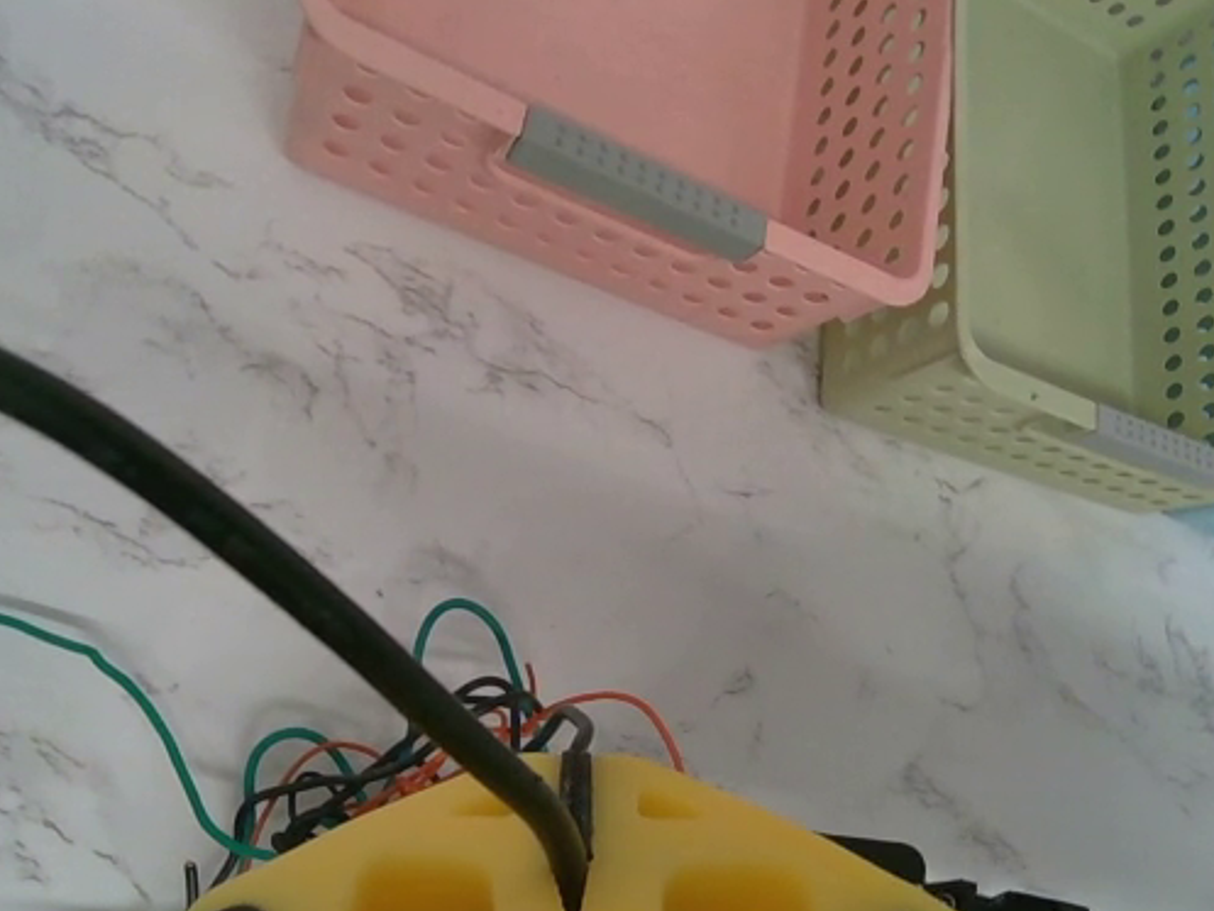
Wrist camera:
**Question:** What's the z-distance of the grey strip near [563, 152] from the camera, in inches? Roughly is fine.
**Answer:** About 10 in

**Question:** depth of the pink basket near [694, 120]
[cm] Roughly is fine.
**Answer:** About 38 cm

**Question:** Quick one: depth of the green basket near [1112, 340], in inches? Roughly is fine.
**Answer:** About 18 in

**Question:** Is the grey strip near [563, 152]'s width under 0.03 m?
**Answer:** Yes

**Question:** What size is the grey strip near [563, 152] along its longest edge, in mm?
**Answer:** About 76 mm

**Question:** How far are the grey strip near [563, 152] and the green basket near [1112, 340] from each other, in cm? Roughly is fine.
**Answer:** About 34 cm

